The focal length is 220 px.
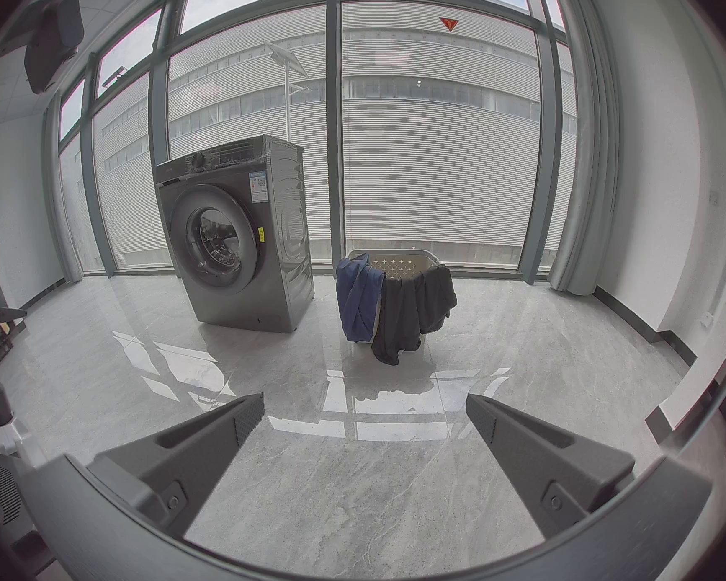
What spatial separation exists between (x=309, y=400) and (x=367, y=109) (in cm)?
160.8

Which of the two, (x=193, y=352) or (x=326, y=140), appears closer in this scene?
(x=193, y=352)

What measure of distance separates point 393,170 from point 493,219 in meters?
0.819

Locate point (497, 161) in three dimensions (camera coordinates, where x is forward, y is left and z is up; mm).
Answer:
(1234, -943, 898)

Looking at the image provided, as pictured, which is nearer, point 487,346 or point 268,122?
point 487,346

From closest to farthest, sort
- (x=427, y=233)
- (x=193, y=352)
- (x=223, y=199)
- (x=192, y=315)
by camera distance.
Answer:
(x=223, y=199) < (x=193, y=352) < (x=192, y=315) < (x=427, y=233)

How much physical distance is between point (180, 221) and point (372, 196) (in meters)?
1.142

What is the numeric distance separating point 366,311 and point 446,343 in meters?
0.423

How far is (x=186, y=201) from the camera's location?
26.68 inches

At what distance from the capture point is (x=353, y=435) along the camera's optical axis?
577 mm

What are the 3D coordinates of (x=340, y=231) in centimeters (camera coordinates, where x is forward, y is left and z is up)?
(138.2, 14.5, 38.6)

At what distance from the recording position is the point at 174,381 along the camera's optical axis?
2.248 feet

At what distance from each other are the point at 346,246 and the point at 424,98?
45.78 inches

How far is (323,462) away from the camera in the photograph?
0.501 meters

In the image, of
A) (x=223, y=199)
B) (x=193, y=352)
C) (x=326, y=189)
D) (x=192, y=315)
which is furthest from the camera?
(x=326, y=189)

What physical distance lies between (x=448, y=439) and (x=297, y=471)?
44.0cm

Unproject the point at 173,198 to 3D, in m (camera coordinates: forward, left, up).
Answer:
(0.701, 0.813, 0.391)

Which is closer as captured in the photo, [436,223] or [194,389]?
[194,389]

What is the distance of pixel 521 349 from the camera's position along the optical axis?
864 millimetres

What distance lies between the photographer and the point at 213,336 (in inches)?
37.60

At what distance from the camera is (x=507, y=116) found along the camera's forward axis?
3.518 ft

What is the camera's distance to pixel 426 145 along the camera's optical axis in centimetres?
123.4

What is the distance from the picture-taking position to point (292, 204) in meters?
0.890
